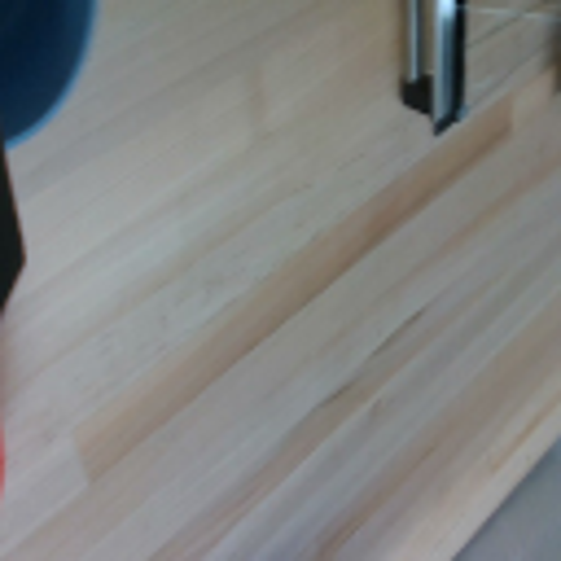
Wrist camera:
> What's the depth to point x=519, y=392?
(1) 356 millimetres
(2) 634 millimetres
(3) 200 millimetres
2
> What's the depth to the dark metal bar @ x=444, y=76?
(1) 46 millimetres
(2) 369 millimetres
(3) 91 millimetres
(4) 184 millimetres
2
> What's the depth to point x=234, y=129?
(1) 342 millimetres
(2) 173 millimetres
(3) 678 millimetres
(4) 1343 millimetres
1
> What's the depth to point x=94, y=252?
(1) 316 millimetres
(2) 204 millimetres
1
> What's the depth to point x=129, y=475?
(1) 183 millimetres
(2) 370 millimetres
2
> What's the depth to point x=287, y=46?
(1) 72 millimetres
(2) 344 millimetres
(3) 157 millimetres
2
